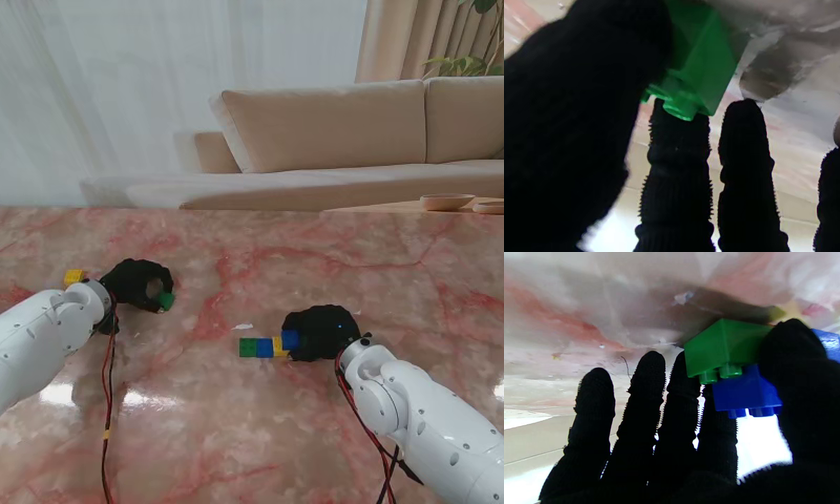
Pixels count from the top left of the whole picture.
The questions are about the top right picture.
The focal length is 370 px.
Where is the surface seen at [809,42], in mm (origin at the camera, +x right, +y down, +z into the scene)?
(36, -22, 92)

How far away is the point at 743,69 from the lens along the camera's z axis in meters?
0.129

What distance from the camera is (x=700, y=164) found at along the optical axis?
0.442ft

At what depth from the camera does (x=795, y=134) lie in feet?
0.563

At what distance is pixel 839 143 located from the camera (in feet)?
0.511

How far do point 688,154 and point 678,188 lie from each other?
12 millimetres

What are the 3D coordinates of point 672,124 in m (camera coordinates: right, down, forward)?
(0.001, -0.001, 0.135)

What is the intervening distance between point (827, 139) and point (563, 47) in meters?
0.126

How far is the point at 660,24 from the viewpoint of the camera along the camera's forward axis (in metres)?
0.088

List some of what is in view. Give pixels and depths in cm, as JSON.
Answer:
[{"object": "small green brick", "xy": [694, 55], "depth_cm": 9.7}]

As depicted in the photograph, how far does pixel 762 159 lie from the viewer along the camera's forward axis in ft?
0.438

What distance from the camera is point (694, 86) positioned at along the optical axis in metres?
0.102

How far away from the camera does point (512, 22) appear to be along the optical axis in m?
0.205

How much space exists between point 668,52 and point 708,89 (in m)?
0.019
